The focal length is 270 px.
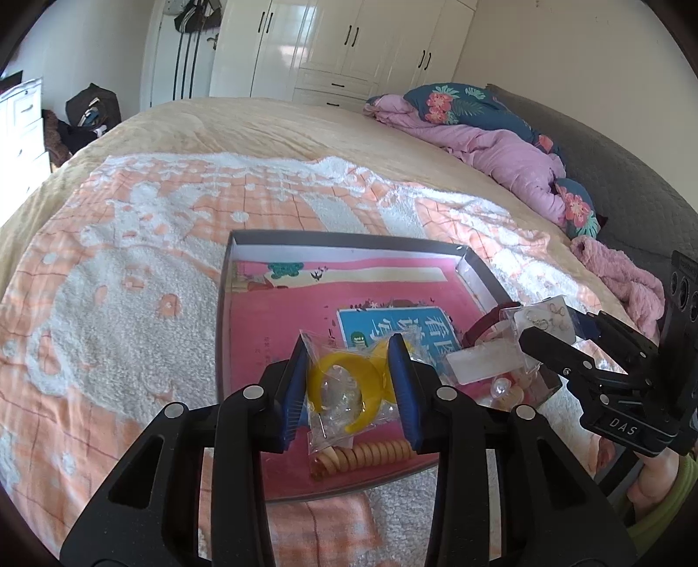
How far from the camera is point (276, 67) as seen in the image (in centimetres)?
179.4

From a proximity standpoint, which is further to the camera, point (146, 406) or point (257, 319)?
point (257, 319)

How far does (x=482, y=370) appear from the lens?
0.202m

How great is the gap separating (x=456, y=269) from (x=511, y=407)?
21.9 centimetres

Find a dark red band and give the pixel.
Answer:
[484, 323]

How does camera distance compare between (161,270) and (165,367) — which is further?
(161,270)

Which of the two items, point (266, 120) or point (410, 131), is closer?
point (266, 120)

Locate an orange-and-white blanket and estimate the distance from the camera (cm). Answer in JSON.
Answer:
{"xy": [131, 284], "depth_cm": 19.9}

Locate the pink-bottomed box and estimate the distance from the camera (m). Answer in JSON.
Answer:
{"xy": [340, 238], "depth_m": 0.284}

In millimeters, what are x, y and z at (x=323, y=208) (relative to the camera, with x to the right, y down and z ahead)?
(-37, -103, 390)

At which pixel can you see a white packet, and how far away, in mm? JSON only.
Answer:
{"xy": [484, 367], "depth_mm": 204}

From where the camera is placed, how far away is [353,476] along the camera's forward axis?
0.462 ft

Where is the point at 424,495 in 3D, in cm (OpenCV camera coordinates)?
(5.5, 15.6, 14.0)

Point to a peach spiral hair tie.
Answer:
(371,454)

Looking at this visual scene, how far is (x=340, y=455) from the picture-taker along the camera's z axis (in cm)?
13.8

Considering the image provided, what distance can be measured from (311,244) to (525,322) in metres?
0.212

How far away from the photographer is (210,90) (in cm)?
175.1

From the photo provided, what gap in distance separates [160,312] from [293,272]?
5.43 inches

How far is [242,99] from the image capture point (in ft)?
3.697

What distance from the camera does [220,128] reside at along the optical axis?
63.5 cm

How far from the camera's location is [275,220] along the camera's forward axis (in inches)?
13.31

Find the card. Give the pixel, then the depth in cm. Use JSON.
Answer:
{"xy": [545, 321], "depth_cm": 15.0}

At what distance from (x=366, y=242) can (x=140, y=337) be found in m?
0.246
